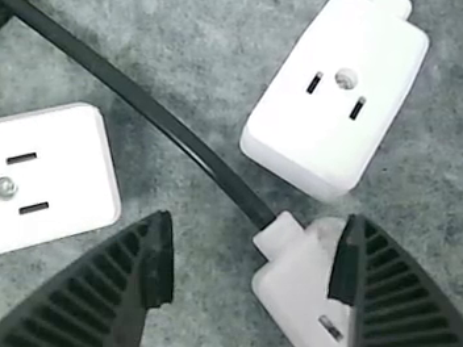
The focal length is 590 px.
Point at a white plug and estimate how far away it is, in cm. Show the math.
Position in the image: (317, 126)
Edges: (289, 54), (394, 117)
Size in the image = sqrt((394 - 289)**2 + (117 - 54)**2) = 122 px
Real size ~ 3.0 cm
Distance = focal length * real size / size in the image = 590 * 3.0 / 122 = 14.5 cm
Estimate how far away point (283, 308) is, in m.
0.143
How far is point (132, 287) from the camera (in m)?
0.108
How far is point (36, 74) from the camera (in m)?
0.166
